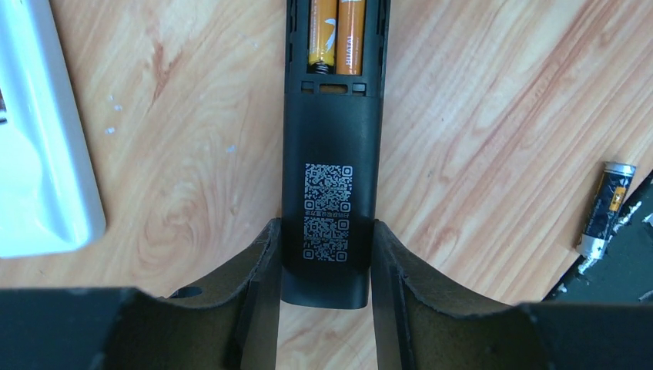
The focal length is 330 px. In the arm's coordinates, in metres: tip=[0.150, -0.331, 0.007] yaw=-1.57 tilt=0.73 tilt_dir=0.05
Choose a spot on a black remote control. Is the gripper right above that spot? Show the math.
Black remote control: pixel (327, 176)
Spot straight below the gripper: (329, 227)
Gap right in the picture ~ -0.001 m
Gap up in the picture ~ 0.024 m
Picture right, in the arm's axes = (cos(yaw), sin(yaw)) = (cos(-1.57), sin(-1.57)) = (0.001, -1.000)
Picture up, in the arm's axes = (-sin(yaw), cos(yaw)) = (1.000, 0.001)
Move = gap right * picture right + gap up * picture up = -0.001 * (0.001, -1.000) + 0.024 * (1.000, 0.001) = (0.024, 0.001) m
Goal = tip + move = (0.150, -0.331) + (0.024, 0.001) = (0.174, -0.330) m
Distance to move = sqrt(0.024**2 + 0.001**2) = 0.024 m
Lined up (within 0.02 m)? 0.024 >= 0.02, so no
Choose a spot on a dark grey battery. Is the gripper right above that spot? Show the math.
Dark grey battery: pixel (608, 208)
Spot straight below the gripper: (329, 227)
Gap right in the picture ~ 0.119 m
Gap up in the picture ~ 0.012 m
Picture right, in the arm's axes = (cos(yaw), sin(yaw)) = (cos(-1.57), sin(-1.57)) = (0.001, -1.000)
Picture up, in the arm's axes = (-sin(yaw), cos(yaw)) = (1.000, 0.001)
Move = gap right * picture right + gap up * picture up = 0.119 * (0.001, -1.000) + 0.012 * (1.000, 0.001) = (0.012, -0.119) m
Goal = tip + move = (0.150, -0.331) + (0.012, -0.119) = (0.162, -0.450) m
Distance to move = sqrt(0.012**2 + (-0.119)**2) = 0.120 m
Lined up (within 0.02 m)? 0.120 >= 0.02, so no
